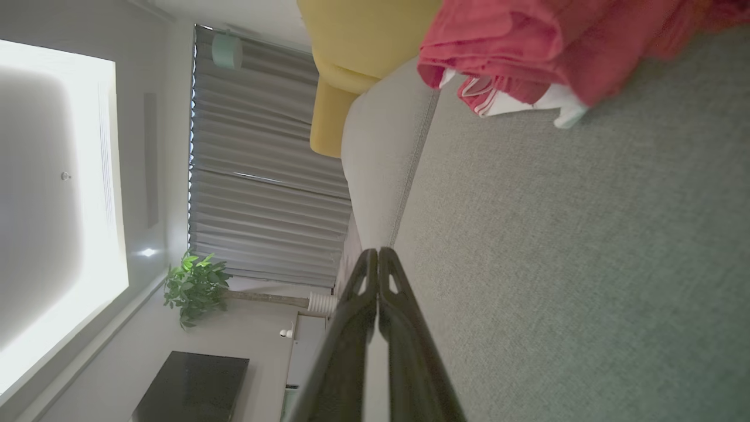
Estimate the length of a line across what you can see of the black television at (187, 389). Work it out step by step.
True size ≈ 69.2 cm
Edges: (150, 385), (238, 395)
Size in the image = √((238 - 150)² + (395 - 385)²) = 89 px
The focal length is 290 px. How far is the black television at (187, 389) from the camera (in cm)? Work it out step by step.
Depth = focal length · true size / size in the image = 290 · 69.2 / 89 = 225.5 cm
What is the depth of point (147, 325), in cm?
282.7
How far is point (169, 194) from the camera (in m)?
3.48
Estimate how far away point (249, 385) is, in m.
2.53
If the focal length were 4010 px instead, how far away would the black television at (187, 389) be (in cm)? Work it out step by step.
Depth = focal length · true size / size in the image = 4010 · 69.2 / 89 = 3117.9 cm
